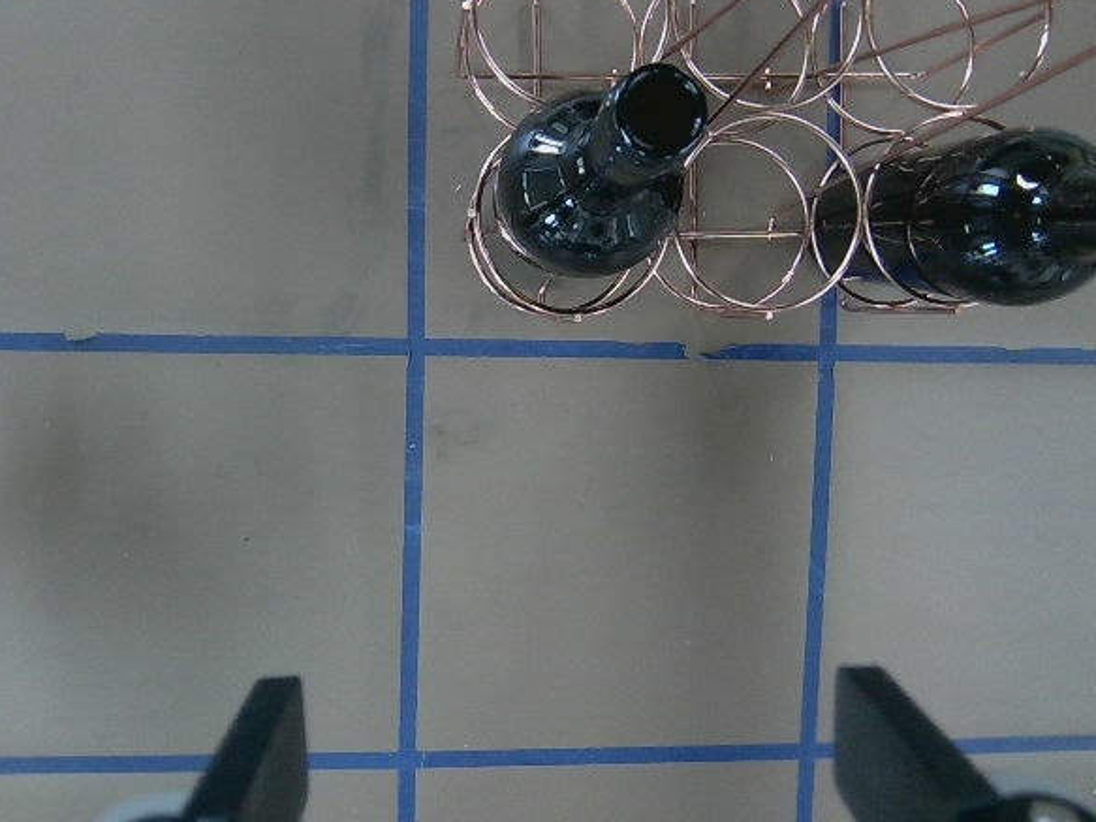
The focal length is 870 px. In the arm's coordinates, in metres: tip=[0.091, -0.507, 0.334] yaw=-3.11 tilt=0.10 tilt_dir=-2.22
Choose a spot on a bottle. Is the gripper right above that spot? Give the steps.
Bottle: pixel (589, 190)
Where the gripper would land: (484, 466)
Gap right in the image: about 0.029 m
Gap up in the image: about 0.118 m
Image right, in the arm's axes = (cos(yaw), sin(yaw)) = (cos(-3.11), sin(-3.11)) = (-1.000, -0.032)
Image up, in the arm's axes = (-sin(yaw), cos(yaw)) = (0.032, -1.000)
Move = gap right * image right + gap up * image up = 0.029 * (-1.000, -0.032) + 0.118 * (0.032, -1.000) = (-0.025, -0.119) m
New position = tip + move = (0.091, -0.507) + (-0.025, -0.119) = (0.066, -0.626) m
Length of the move = sqrt((-0.025)^2 + (-0.119)^2) = 0.122 m
Lined up (within 0.02 m)? 0.122 >= 0.02, so no
